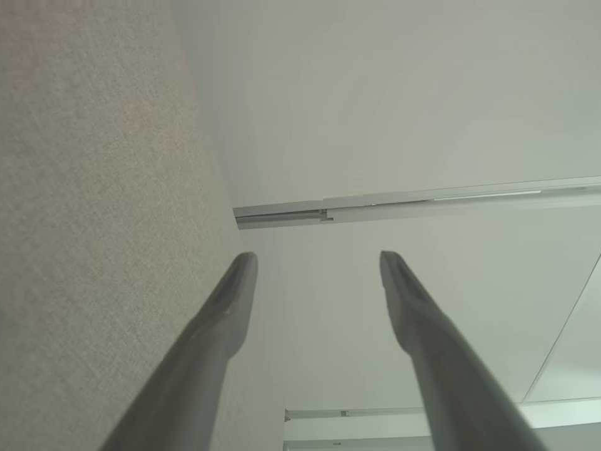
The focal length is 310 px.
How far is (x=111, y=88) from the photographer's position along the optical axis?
0.657ft

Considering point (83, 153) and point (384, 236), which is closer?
point (83, 153)

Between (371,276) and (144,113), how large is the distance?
0.722 meters

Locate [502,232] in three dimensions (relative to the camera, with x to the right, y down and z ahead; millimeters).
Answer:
(511, 16, 732)

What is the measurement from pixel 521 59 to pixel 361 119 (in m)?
0.311

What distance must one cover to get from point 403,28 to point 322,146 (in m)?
0.257

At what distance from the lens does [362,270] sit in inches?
32.92

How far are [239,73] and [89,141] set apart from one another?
47.3 centimetres

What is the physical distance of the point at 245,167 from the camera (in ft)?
2.283

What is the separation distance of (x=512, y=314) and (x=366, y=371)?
1.723ft

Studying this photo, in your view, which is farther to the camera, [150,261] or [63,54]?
[150,261]

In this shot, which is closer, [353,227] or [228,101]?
[228,101]

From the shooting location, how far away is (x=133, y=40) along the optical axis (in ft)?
0.753

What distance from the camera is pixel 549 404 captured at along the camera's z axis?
1.101m

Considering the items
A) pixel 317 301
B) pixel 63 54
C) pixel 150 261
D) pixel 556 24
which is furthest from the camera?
pixel 317 301

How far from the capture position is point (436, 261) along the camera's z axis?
0.800 metres

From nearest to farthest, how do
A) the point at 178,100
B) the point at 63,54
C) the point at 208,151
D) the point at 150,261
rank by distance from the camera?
1. the point at 63,54
2. the point at 150,261
3. the point at 178,100
4. the point at 208,151

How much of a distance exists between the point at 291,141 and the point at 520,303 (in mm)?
812

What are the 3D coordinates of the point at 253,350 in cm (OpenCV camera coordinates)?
(-6.8, 18.5, 45.2)

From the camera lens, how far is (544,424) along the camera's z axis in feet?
3.721

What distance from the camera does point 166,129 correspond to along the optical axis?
264 mm

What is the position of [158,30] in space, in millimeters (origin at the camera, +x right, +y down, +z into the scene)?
(-122, -167, 272)

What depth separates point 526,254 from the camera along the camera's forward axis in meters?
0.760
